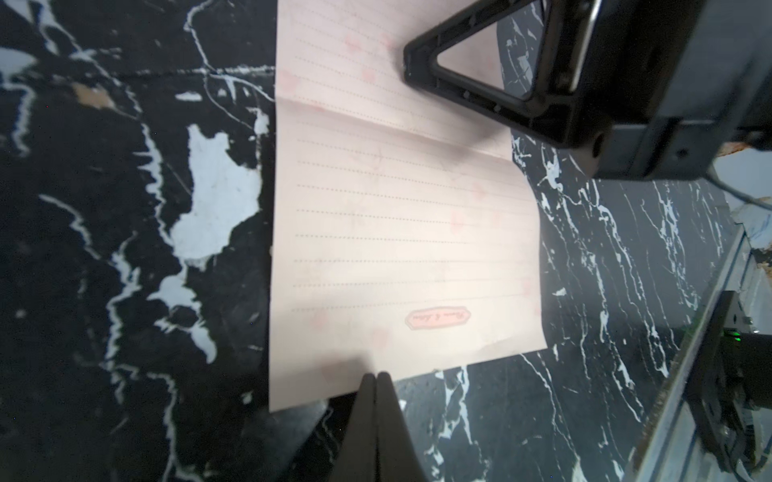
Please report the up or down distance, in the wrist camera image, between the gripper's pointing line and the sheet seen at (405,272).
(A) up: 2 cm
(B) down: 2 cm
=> A
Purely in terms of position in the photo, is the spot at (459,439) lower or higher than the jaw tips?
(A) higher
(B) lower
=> B
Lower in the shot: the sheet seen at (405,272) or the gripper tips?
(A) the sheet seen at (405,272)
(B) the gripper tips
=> B
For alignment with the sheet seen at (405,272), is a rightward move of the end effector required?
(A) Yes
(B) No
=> A
